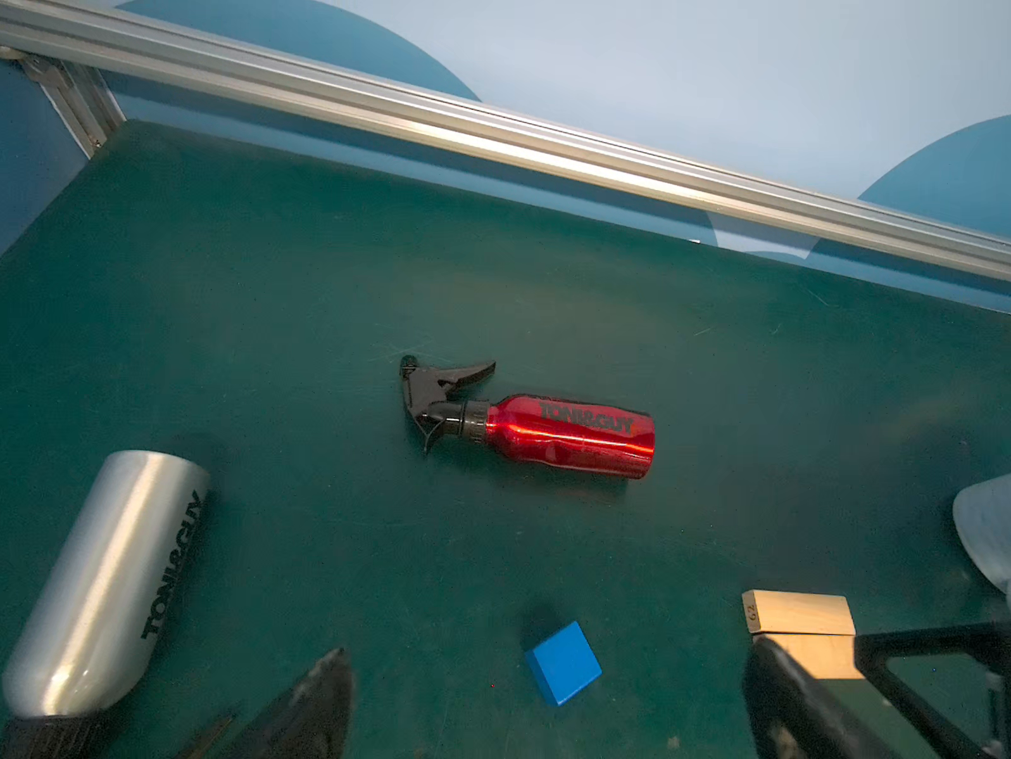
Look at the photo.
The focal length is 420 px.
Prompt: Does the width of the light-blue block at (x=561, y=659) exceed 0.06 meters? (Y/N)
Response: N

